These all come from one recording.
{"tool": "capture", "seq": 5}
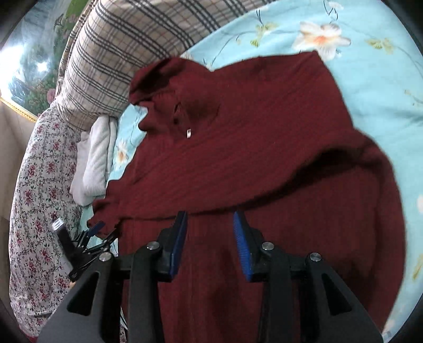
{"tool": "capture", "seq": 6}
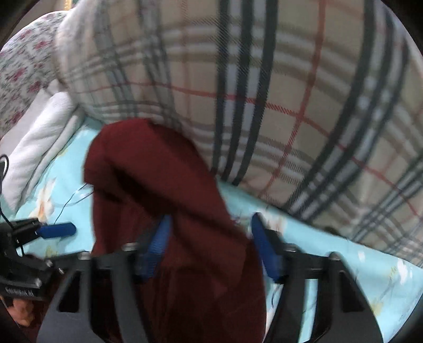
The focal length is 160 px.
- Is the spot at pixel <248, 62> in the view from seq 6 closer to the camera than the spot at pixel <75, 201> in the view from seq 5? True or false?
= true
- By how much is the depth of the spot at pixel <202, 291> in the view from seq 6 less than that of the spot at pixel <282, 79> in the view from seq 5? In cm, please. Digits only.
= 7.8
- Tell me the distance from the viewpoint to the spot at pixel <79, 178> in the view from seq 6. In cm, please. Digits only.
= 19.0
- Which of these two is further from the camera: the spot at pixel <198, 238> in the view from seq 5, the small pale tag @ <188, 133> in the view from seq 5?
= small pale tag @ <188, 133> in the view from seq 5
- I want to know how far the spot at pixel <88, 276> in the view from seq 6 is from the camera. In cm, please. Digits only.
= 4.7
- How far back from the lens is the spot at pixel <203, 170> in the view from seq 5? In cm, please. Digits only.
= 21.8
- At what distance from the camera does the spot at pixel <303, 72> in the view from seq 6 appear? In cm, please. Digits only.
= 6.4
